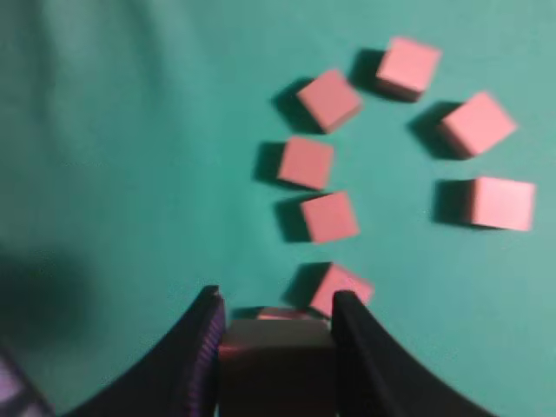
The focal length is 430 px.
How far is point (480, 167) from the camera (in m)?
0.291
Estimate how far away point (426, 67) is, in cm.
27.5
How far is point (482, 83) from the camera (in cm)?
29.4
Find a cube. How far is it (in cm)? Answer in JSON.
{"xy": [277, 364], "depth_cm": 10.2}
